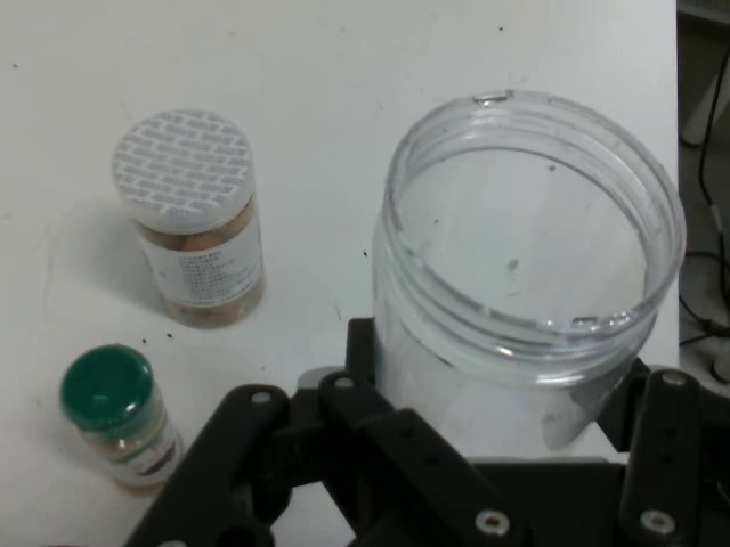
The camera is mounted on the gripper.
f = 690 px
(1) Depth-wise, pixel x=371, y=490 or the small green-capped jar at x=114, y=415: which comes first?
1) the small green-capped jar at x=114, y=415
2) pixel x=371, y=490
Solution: 2) pixel x=371, y=490
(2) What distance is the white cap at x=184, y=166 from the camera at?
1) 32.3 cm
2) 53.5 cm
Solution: 1) 32.3 cm
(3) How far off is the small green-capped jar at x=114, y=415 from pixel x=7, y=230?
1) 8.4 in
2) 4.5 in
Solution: 1) 8.4 in
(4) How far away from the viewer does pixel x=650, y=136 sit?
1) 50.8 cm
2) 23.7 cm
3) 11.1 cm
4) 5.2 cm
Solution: 1) 50.8 cm
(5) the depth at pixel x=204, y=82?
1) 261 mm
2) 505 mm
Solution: 2) 505 mm
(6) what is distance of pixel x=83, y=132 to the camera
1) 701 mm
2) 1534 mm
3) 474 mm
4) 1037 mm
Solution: 3) 474 mm
